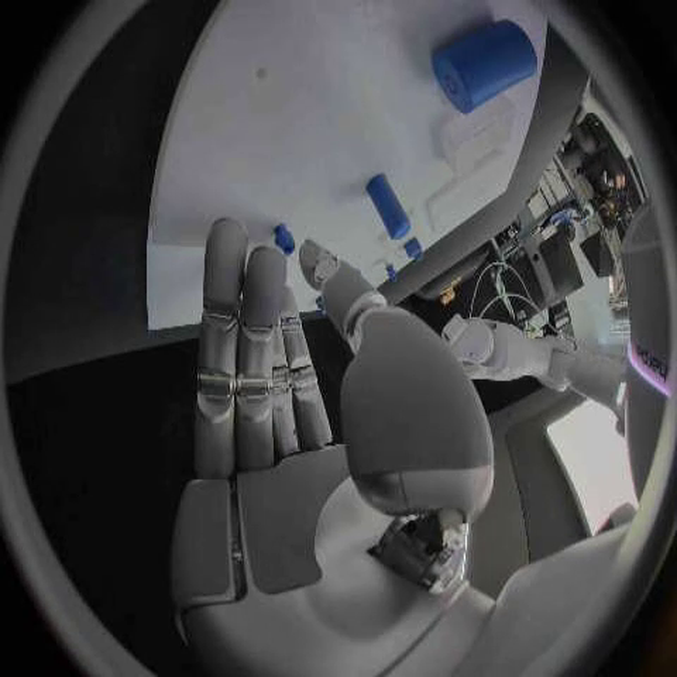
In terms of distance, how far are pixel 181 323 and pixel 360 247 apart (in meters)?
0.213

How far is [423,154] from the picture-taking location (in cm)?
11.7

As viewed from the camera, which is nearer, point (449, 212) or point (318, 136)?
point (318, 136)

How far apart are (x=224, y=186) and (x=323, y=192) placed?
0.221ft

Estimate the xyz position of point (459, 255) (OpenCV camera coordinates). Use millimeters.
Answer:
(430, -226, 544)

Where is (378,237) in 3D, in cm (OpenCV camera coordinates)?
(5.5, -9.8, 21.4)

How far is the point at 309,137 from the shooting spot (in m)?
0.080

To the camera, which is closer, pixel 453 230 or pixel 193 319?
pixel 193 319

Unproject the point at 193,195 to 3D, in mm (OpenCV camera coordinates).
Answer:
(-72, -59, 72)

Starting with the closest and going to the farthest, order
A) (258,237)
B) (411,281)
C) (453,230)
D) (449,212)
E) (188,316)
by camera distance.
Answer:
(258,237) < (188,316) < (449,212) < (453,230) < (411,281)

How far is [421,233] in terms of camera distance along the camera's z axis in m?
0.252

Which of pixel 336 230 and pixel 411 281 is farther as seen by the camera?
pixel 411 281

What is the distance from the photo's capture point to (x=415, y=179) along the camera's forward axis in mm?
143

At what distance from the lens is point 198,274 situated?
0.122 meters

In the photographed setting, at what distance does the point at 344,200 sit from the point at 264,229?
0.065 m

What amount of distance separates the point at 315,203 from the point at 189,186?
0.279 feet

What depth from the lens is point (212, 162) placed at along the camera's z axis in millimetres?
65

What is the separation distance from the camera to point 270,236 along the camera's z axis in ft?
0.436

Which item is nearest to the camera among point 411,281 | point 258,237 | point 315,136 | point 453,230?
point 315,136

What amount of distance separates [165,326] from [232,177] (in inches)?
5.72

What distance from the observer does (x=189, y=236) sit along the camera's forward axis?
0.090 m

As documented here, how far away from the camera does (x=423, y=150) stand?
0.113 metres

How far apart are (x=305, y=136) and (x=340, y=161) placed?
31 millimetres
